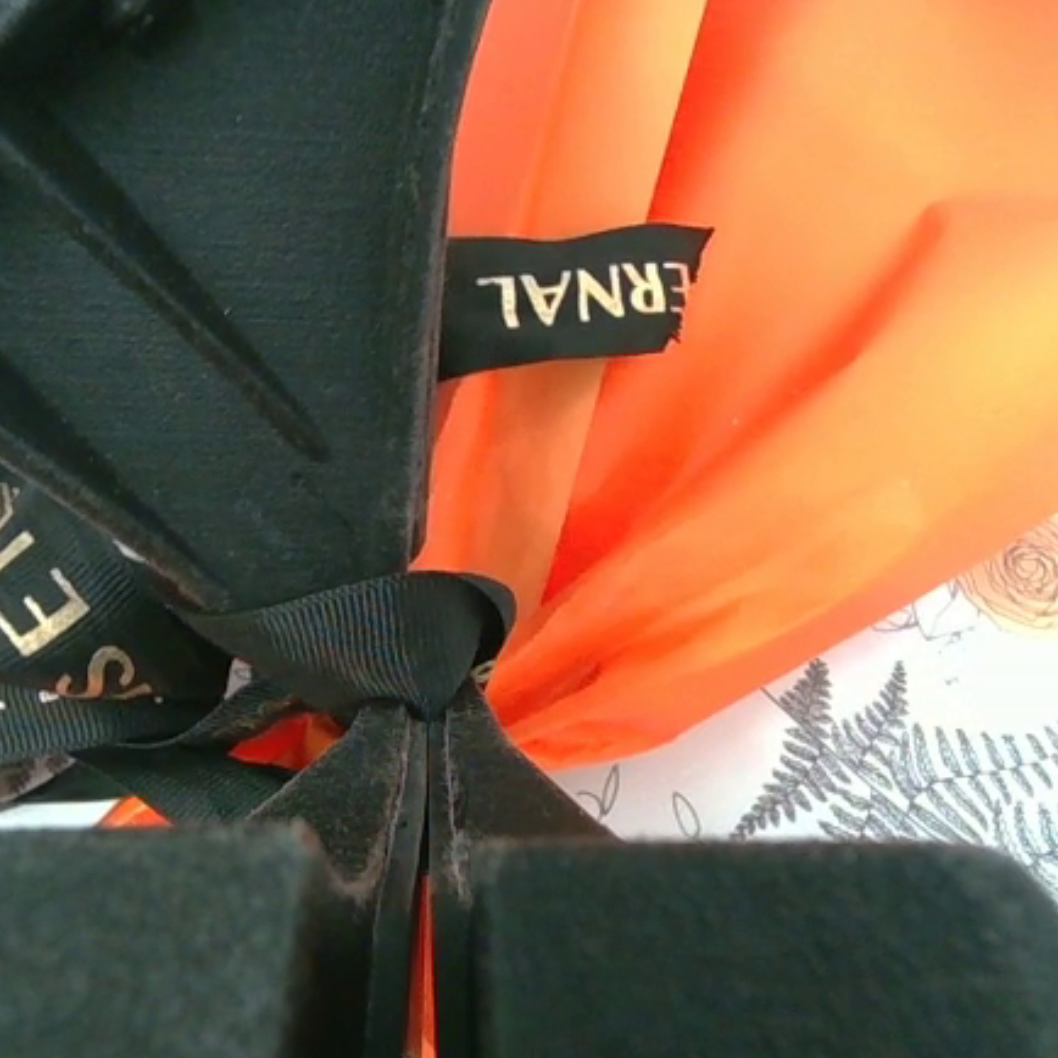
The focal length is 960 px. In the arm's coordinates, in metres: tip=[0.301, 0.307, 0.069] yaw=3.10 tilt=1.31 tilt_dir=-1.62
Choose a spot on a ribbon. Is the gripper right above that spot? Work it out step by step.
Ribbon: at (369, 639)
Spot straight below the gripper: (432, 682)
Error right in the image ≈ -0.009 m
Error up in the image ≈ -0.005 m, after correcting for the viewing angle (in raw pixels, the point is above the landing spot)
Image right, in the arm's axes = (cos(yaw), sin(yaw)) = (cos(3.10), sin(3.10)) = (-0.999, 0.042)
Image up, in the arm's axes = (-sin(yaw), cos(yaw)) = (-0.042, -0.999)
Move = error right × image right + error up × image up = -0.009 × (-0.999, 0.042) + (-0.005) × (-0.042, -0.999) = (0.009, 0.005) m
Goal = tip + move = (0.301, 0.307) + (0.009, 0.005) = (0.310, 0.312) m
Distance to move = √(0.009² + 0.005²) = 0.010 m
Lined up (within 0.02 m)? 0.010 < 0.02, so yes
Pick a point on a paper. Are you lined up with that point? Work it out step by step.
Paper: at (830, 344)
Spot straight below the gripper: (432, 682)
Error right in the image ≈ 0.079 m
Error up in the image ≈ 0.074 m
Image right, in the arm's axes = (cos(yaw), sin(yaw)) = (cos(3.10), sin(3.10)) = (-0.999, 0.042)
Image up, in the arm's axes = (-sin(yaw), cos(yaw)) = (-0.042, -0.999)
Move = error right × image right + error up × image up = 0.079 × (-0.999, 0.042) + 0.074 × (-0.042, -0.999) = (-0.082, -0.071) m
Goal = tip + move = (0.301, 0.307) + (-0.082, -0.071) = (0.219, 0.236) m
Distance to move = √((-0.082)² + (-0.071)²) = 0.108 m
Lined up (within 0.02 m)? 0.108 ≥ 0.02, so no
